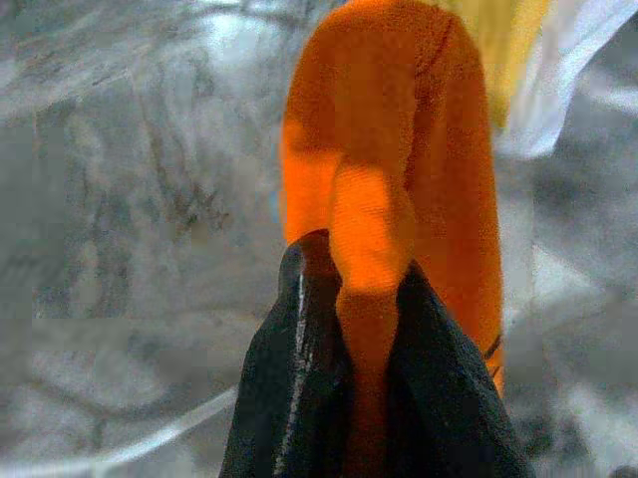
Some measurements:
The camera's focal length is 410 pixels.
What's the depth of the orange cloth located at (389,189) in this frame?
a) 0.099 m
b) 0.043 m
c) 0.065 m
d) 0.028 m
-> c
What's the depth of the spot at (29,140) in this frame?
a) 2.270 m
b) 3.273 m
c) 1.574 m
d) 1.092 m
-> d
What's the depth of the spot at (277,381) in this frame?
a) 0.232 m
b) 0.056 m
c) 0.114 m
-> b
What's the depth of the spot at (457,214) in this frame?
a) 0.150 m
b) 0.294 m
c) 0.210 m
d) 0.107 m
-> d
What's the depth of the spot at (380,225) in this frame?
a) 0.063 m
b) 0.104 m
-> a
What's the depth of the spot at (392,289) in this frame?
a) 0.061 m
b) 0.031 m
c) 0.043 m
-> a
